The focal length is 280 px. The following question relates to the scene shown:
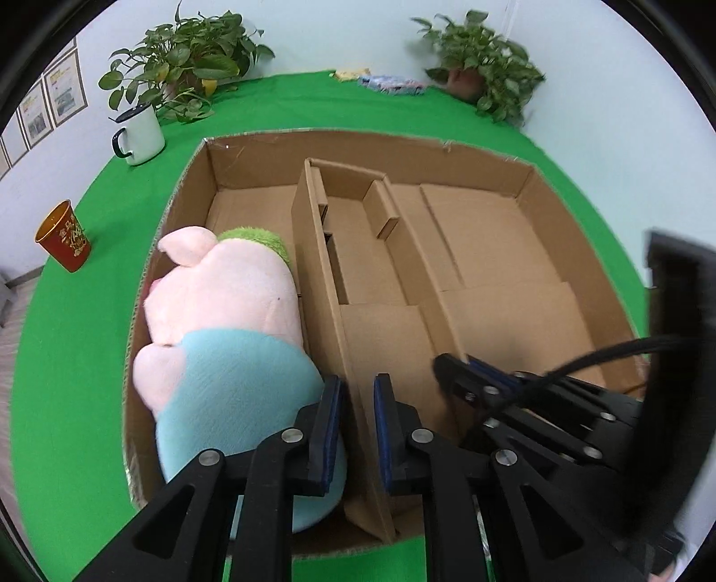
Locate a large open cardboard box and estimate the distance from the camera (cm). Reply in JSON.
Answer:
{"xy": [532, 178], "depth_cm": 32.3}

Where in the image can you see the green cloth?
(67, 358)

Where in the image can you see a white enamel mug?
(138, 132)

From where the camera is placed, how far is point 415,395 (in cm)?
17.1

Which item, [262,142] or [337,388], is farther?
[262,142]

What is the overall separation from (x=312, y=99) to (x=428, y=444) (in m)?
0.74

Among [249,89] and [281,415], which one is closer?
[281,415]

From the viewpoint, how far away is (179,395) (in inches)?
4.01

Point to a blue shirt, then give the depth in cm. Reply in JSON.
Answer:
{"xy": [237, 388], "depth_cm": 11.1}

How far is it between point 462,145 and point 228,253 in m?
0.32

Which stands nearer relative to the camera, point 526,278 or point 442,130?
point 526,278

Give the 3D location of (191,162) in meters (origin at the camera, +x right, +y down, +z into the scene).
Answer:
(-0.172, -0.152, 0.217)

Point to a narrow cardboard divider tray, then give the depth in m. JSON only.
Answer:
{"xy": [358, 278], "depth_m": 0.225}

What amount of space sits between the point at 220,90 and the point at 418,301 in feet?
3.09

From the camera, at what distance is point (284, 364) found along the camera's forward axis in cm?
12.8

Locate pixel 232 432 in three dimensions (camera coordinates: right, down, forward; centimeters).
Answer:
(-5.6, 5.4, 10.4)

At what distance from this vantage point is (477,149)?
30.4cm

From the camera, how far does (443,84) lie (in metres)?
0.77

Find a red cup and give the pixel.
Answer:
(64,237)

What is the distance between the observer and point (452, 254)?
289 mm

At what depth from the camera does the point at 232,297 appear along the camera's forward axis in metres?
0.13

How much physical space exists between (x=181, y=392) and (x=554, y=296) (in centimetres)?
35.5

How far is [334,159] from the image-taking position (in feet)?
0.99
